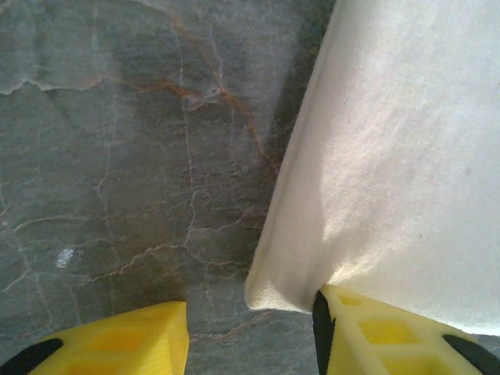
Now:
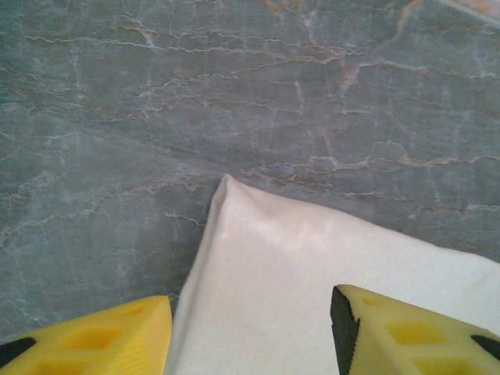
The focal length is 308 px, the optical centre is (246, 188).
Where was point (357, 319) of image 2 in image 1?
on the gripper
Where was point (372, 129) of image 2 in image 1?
out of view
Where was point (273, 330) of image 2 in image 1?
out of view
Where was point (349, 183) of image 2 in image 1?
out of view
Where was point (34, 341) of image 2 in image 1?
on the gripper
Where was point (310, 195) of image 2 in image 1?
out of view
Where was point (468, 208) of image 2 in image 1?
out of view
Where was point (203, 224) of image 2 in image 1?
out of view
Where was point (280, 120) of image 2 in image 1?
out of view
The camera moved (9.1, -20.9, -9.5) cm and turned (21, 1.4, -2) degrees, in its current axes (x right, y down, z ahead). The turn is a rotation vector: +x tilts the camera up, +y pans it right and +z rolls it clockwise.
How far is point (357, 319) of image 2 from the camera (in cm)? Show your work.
In image 1: it moves with the camera, so can't triangulate
Depth: about 7.2 cm
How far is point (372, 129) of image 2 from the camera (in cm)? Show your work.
In image 1: out of view, so can't triangulate
Depth: about 22.1 cm
